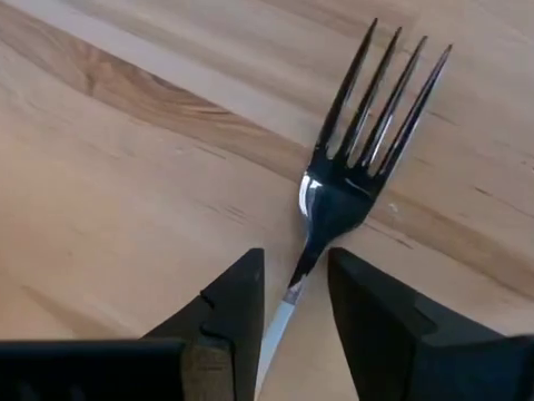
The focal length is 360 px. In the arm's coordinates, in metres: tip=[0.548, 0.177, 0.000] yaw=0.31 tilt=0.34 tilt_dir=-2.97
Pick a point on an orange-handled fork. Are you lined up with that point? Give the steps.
Orange-handled fork: pixel (339, 201)
Where the gripper would land: (303, 261)
Gap right in the picture ~ 0.010 m
Gap up in the picture ~ 0.022 m
Picture right, in the arm's axes = (cos(yaw), sin(yaw)) = (cos(0.31), sin(0.31)) = (0.952, 0.305)
Picture up, in the arm's axes = (-sin(yaw), cos(yaw)) = (-0.305, 0.952)
Move = gap right * picture right + gap up * picture up = 0.010 * (0.952, 0.305) + 0.022 * (-0.305, 0.952) = (0.003, 0.024) m
Target = tip + move = (0.548, 0.177) + (0.003, 0.024) = (0.551, 0.201) m
Length of the move = sqrt(0.003**2 + 0.024**2) = 0.024 m
Lined up (within 0.02 m)? 0.024 >= 0.02, so no
